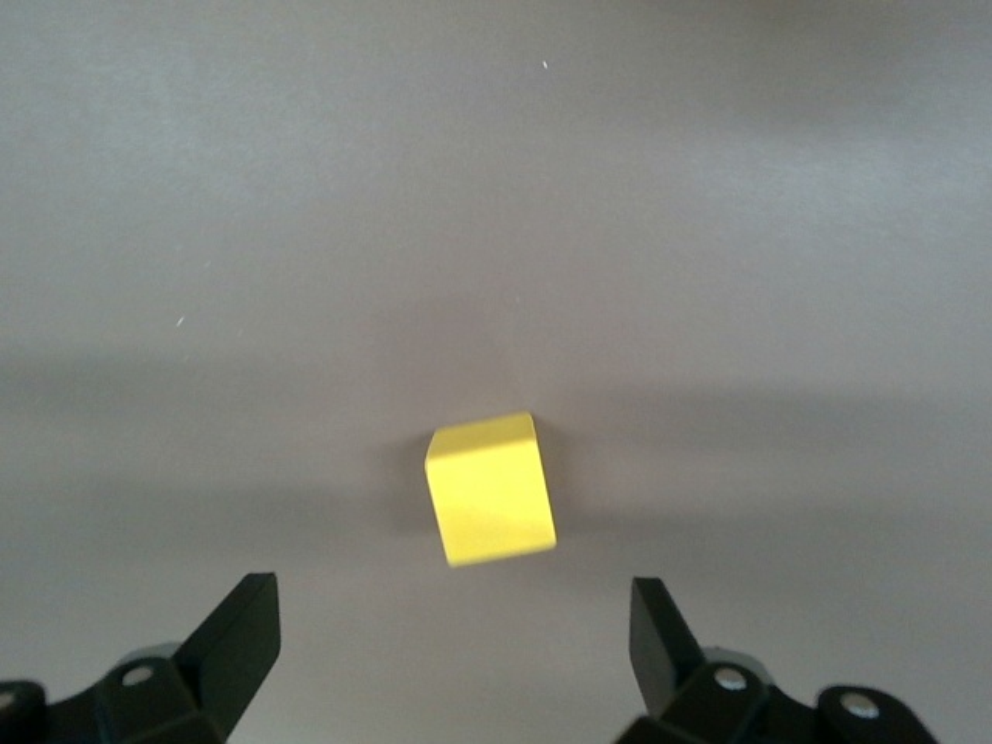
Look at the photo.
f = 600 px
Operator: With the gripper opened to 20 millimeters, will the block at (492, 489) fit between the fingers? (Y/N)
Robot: N
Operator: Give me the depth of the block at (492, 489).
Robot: Approximately 260 millimeters
